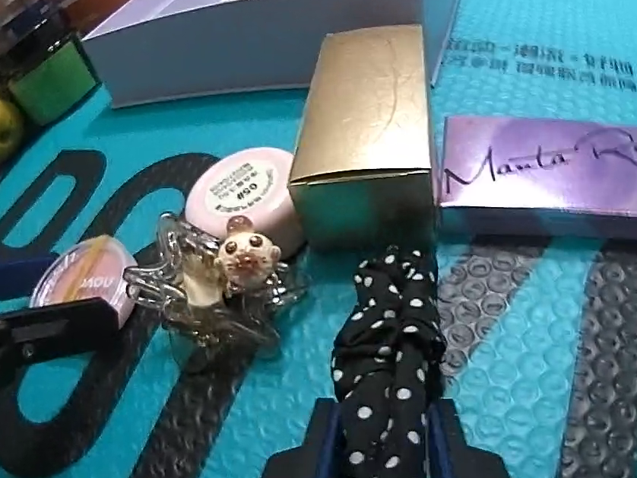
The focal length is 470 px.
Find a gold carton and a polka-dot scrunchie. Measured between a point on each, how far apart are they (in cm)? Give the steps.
Gold carton: pixel (362, 162), depth ≈ 13.6 cm
Polka-dot scrunchie: pixel (387, 352), depth ≈ 11.7 cm
Difference across the image ≈ 5.4 cm
Depth difference = 13.6 − 11.7 = 1.9 cm
Total distance = √(difference across the image² + depth difference²) = √(5.4² + 1.9²) = 5.7 cm
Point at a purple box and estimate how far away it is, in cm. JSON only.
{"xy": [514, 176], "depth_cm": 15.6}
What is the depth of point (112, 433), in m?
0.137
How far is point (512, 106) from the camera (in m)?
0.201
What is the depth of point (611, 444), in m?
0.116
